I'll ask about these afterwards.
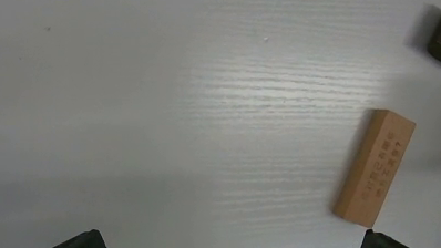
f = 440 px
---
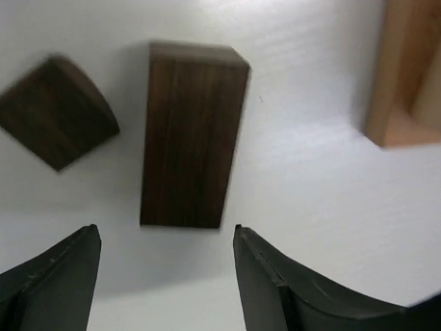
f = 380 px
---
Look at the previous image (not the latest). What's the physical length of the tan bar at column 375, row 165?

around 75 mm

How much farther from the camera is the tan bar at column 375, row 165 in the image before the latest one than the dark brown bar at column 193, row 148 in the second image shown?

156 mm

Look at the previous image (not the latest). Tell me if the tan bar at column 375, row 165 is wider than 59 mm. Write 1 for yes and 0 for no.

0

